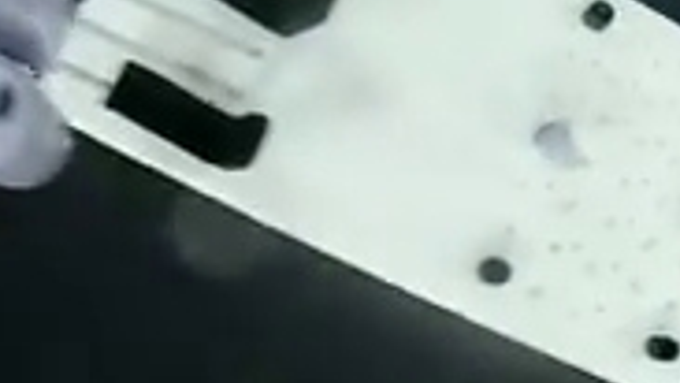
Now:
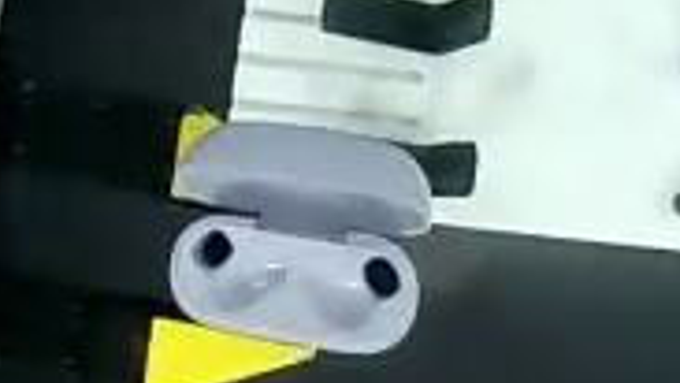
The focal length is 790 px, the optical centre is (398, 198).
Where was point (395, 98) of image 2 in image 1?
[228, 65]
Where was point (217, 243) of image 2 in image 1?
out of view
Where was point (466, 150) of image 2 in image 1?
[257, 123]
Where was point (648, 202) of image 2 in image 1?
[449, 256]
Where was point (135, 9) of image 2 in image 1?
out of view
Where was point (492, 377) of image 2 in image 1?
[225, 381]
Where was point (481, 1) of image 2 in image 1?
out of view
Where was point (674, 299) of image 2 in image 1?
[446, 369]
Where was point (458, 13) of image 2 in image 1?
out of view
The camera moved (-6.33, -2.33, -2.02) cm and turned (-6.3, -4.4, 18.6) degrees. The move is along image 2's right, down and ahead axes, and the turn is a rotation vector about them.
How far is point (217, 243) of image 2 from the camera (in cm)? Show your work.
Same point in image 1: out of view, so can't triangulate
Depth by eye ≈ 15.4 cm
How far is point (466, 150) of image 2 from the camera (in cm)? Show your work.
Same point in image 1: (257, 123)
Lens distortion: small
Corrected for the turn = (257, 123) rotated by (6.3, 4.4, -18.6) degrees = (286, 77)
Disparity in x = 286 - 466 = -180 px
Pixels from centre = 286 - 398 = -112 px
Depth = (focal length · move right - pixels from centre · move ahead) / disparity = (790 · (-6.33) - (-112) · (-2.02)) / (-180) = (-5000.7 - 226.24) / (-180) = -5226.94 / (-180) = 29.0 cm
